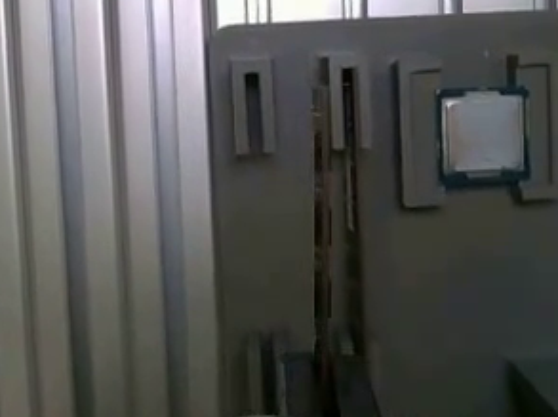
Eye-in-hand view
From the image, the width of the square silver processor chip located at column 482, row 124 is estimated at 3.3 centimetres.
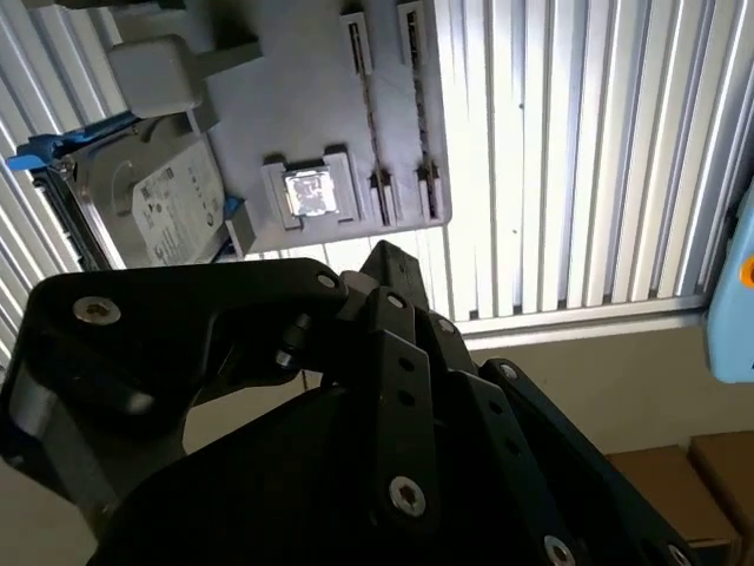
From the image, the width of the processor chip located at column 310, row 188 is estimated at 3.6 centimetres.
